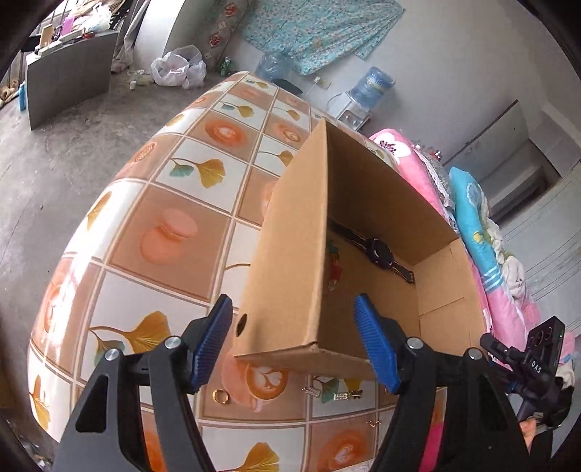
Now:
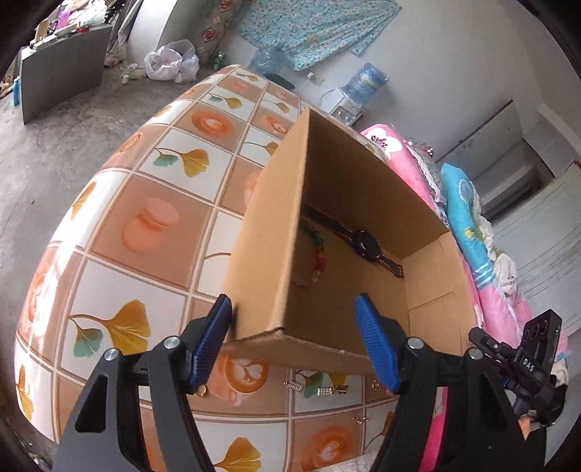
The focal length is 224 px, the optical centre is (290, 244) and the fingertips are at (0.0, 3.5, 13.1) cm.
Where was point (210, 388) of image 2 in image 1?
[232, 395]
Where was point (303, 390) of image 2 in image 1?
[320, 395]
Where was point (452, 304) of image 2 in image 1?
[462, 310]
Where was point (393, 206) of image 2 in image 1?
[400, 209]
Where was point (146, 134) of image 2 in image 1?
[160, 144]
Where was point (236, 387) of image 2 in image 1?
[257, 394]
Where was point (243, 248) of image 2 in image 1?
[264, 258]
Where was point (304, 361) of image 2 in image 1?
[321, 367]
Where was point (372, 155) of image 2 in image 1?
[380, 161]
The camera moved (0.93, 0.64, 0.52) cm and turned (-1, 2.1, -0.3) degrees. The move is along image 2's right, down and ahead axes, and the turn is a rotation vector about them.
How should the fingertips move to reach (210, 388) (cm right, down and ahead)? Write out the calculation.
Same point in image 1: (232, 395)
Lens distortion: too large to triangulate
Depth by eye ≈ 13.7 cm
Right of the camera ≈ -6.1 cm
Down from the camera ≈ 11.0 cm
Offset = (right, down, depth) - fingertips = (-6.1, 11.0, 13.7) - (0.0, 3.5, 13.1) = (-6.1, 7.5, 0.6) cm
If I closed now, would that point be between the fingertips? no
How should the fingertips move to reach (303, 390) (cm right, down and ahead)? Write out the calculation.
Same point in image 1: (320, 395)
Lens distortion: too large to triangulate
Depth by eye ≈ 17.6 cm
Right of the camera ≈ 1.2 cm
Down from the camera ≈ 13.5 cm
Offset = (right, down, depth) - fingertips = (1.2, 13.5, 17.6) - (0.0, 3.5, 13.1) = (1.2, 10.0, 4.5) cm
If I closed now, would that point be between the fingertips? no
